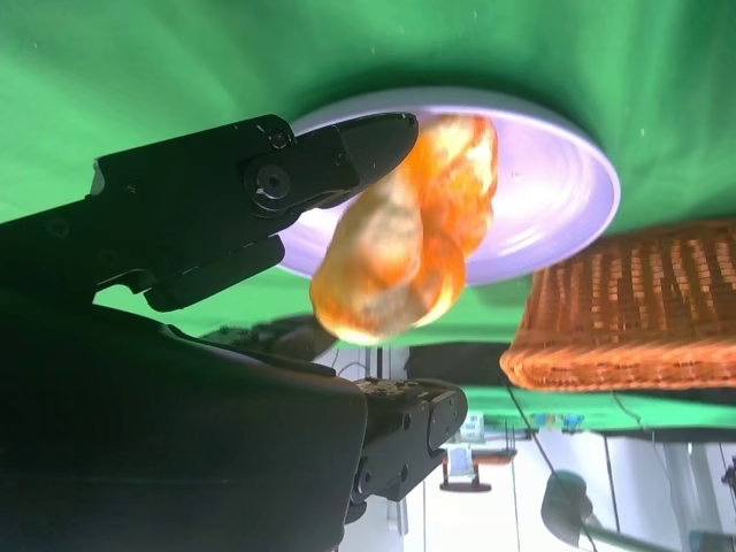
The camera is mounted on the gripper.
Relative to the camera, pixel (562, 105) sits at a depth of 18.1 cm.
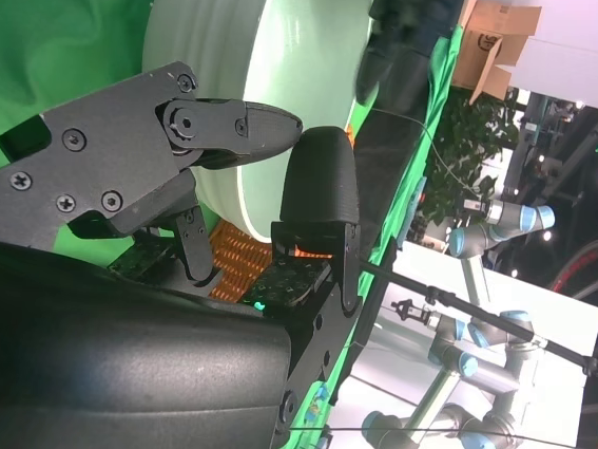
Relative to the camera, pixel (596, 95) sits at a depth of 234.4 cm.
